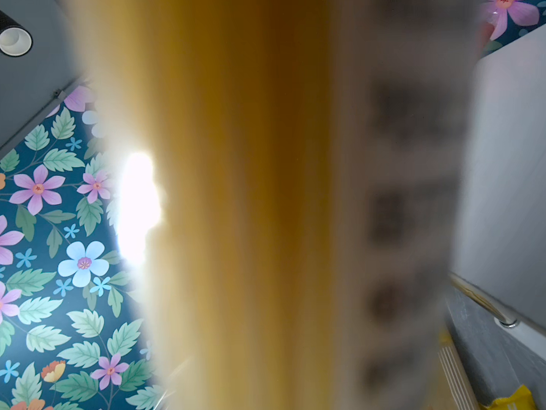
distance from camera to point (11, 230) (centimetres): 60
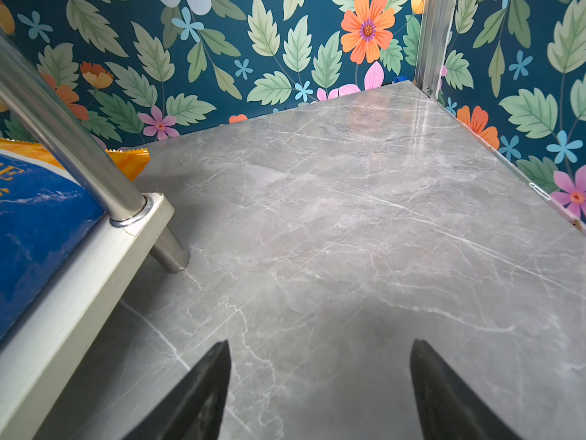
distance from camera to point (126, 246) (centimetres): 18
